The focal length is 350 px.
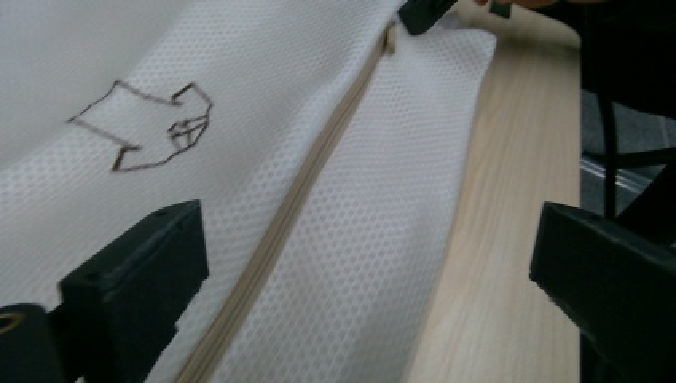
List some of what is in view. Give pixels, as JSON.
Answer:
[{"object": "zipper", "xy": [308, 173]}]

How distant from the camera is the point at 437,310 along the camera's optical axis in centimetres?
15.5

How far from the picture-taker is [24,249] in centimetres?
14.0

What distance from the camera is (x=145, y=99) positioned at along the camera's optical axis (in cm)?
19.3

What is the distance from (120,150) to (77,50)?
88 millimetres

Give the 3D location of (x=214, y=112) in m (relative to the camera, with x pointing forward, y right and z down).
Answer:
(0.194, -0.069, -0.044)

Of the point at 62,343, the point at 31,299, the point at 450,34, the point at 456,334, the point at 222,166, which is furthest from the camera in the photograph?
the point at 450,34

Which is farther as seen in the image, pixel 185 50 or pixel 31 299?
pixel 185 50

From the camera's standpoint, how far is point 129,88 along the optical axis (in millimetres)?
195

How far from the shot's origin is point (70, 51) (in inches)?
8.16

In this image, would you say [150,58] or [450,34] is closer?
[150,58]

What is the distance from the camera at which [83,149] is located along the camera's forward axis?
17.0 centimetres

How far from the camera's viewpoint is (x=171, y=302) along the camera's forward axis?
0.230 feet

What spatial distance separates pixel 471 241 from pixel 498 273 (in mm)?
20

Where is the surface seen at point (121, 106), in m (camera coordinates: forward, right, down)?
(0.189, -0.118, -0.047)

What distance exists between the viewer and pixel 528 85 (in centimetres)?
27.3

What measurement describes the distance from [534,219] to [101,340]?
20.7cm
